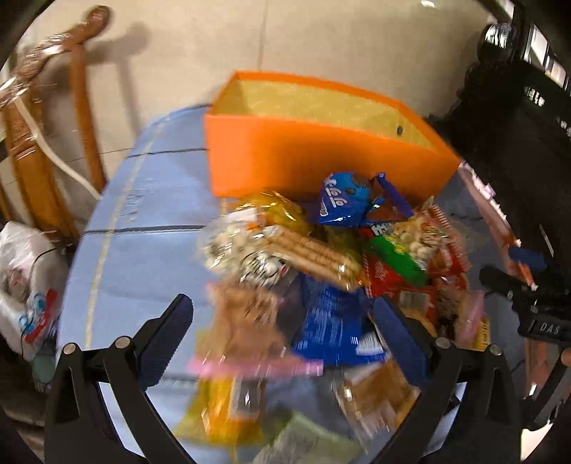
The distance from the camera to pixel <211, 348> comes out to 5.2 in.
The distance from the camera to the green bar seen at <398, 261> comes out to 7.5 in.
The distance from the camera to the orange box seen at <307, 157> comes out to 9.0 in.
The distance from the camera to pixel <95, 272> comes out to 6.8 in.
